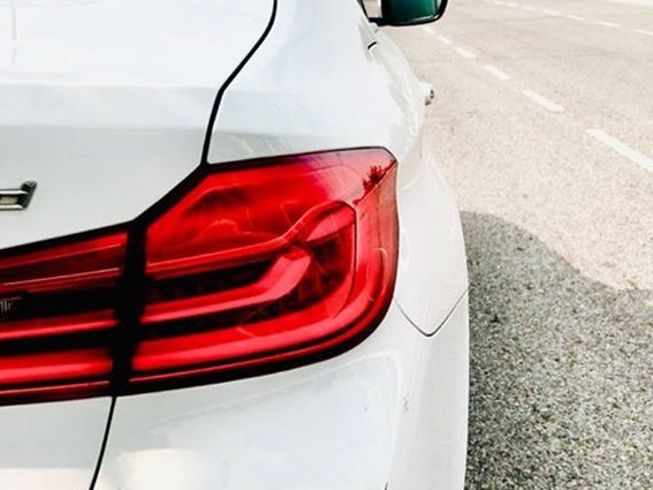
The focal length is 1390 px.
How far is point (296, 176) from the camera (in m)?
1.047
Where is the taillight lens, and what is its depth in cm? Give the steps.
Location: (270, 266)
Opposite edges: (134, 351), (393, 191)
Size in pixels = √((393 - 134)² + (351 - 191)²) = 304 px
Real size ≈ 22.7 cm
Depth = focal length · real size / size in pixels = 1390 · 22.7 / 304 = 103.8 cm
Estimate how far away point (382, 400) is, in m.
1.076
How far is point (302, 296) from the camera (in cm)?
105.0
